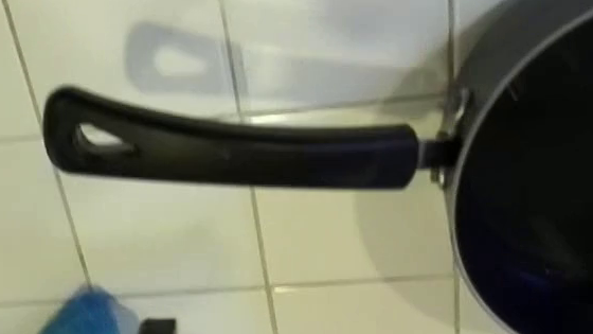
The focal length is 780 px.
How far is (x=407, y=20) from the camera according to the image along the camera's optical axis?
15.39 inches

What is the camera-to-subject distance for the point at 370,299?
0.460 m

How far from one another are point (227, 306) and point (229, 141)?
197 millimetres

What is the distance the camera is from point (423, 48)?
0.396 meters

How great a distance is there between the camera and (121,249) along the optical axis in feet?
1.492

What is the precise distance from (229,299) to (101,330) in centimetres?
7.9

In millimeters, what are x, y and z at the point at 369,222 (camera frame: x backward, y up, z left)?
(-438, -31, -40)

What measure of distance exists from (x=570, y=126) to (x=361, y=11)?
119 mm

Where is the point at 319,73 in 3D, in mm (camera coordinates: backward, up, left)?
(-404, 47, -11)

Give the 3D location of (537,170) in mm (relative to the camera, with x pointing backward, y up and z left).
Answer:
(-412, -3, -124)

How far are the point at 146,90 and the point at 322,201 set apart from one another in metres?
0.113

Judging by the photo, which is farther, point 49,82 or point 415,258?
point 415,258

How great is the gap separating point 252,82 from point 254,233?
91 mm

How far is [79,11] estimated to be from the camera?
397 mm

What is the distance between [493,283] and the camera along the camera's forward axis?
0.382 m

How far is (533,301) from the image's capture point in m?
0.394

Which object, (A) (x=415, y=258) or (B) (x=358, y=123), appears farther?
(A) (x=415, y=258)

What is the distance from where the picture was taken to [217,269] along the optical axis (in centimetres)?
45.8

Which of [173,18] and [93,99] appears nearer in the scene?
[93,99]

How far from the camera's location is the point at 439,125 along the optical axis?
1.341 feet

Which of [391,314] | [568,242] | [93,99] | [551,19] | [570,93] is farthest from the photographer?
[391,314]

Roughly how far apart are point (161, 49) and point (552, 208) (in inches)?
8.69

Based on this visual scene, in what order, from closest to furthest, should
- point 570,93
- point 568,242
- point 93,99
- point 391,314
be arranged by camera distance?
point 93,99, point 570,93, point 568,242, point 391,314
